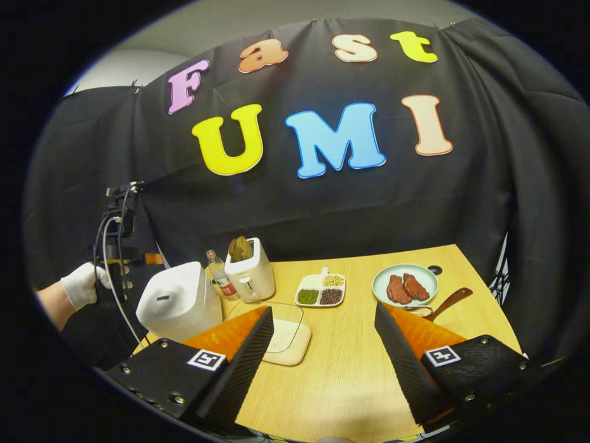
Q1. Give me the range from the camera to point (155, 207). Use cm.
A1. Close to 93.2 cm.

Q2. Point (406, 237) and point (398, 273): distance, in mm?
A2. roughly 257 mm

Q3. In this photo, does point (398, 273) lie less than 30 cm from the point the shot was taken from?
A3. Nope

